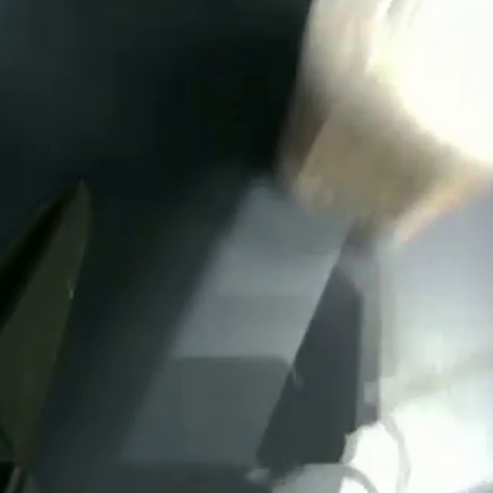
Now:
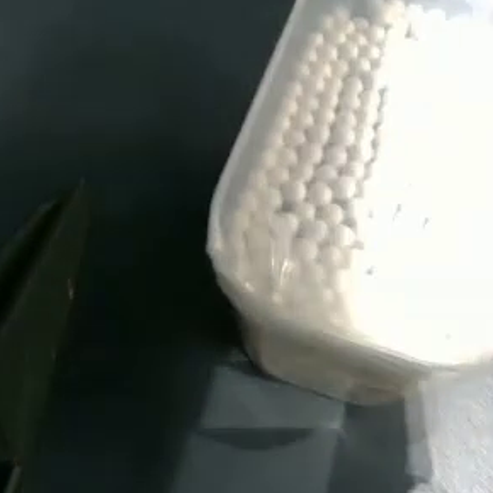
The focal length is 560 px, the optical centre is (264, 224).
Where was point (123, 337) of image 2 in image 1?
[162, 146]
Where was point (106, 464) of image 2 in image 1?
[138, 253]
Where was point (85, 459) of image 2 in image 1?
[119, 247]
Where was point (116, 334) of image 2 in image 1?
[156, 143]
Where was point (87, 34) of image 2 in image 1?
out of view
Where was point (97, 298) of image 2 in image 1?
[140, 108]
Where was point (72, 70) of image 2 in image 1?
out of view
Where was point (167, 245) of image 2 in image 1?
[211, 71]
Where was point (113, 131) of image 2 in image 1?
out of view
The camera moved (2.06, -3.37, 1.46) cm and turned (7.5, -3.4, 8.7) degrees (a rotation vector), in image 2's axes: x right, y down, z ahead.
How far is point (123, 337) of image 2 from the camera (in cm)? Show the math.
Same point in image 1: (162, 146)
Lens distortion: small
Corrected for the turn = (162, 146) rotated by (-7.5, 3.4, -8.7) degrees = (192, 233)
Shift in y = 233 - 337 = -104 px
Pixels from centre = 233 - 224 = 9 px
Depth = (focal length · move down - pixels from centre · move ahead) / shift = (560 · (-3.37) - 9 · 1.46) / (-104) = (-1887.2 - 13.14) / (-104) = -1900.34 / (-104) = 18.3 cm
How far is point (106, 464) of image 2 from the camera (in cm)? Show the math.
Same point in image 1: (138, 253)
Lens distortion: small
Corrected for the turn = (138, 253) rotated by (-7.5, 3.4, -8.7) degrees = (182, 343)
Shift in y = 343 - 464 = -121 px
Pixels from centre = 343 - 224 = 119 px
Depth = (focal length · move down - pixels from centre · move ahead) / shift = (560 · (-3.37) - 119 · 1.46) / (-121) = (-1887.2 - 173.74) / (-121) = -2060.94 / (-121) = 17.0 cm
